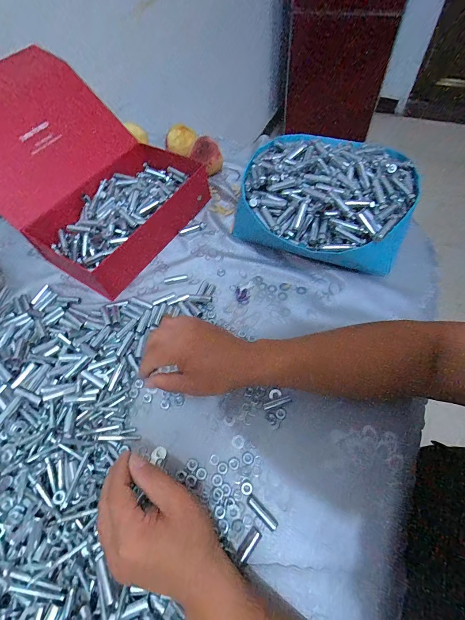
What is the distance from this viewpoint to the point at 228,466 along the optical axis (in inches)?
14.11

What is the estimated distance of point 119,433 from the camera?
0.38 m

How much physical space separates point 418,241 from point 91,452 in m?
0.60

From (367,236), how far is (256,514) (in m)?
0.39

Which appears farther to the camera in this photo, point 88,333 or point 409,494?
point 88,333

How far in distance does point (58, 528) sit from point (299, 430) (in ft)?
0.96

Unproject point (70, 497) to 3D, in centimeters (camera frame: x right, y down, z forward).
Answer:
(-18.2, 20.9, 32.8)

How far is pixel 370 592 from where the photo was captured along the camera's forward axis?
0.29m

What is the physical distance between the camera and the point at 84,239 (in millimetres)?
524

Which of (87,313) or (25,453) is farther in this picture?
(87,313)

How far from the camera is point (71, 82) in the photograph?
549 mm

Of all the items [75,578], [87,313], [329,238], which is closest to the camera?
[75,578]

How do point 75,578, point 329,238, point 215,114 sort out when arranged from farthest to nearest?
point 215,114
point 329,238
point 75,578

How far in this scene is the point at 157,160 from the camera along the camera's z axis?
61.3cm

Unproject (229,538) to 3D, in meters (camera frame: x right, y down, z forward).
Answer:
(-0.003, 0.251, 0.321)

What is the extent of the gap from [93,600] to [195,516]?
0.485 feet

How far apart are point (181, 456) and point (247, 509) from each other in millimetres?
100

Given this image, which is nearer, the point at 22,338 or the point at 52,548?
the point at 52,548

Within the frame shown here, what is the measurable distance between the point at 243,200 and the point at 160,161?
25.7 cm

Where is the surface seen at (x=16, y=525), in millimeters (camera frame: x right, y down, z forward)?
(-230, 229, 312)

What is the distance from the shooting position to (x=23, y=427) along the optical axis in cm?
35.5

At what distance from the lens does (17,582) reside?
288 mm

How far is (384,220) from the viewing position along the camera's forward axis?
0.42m
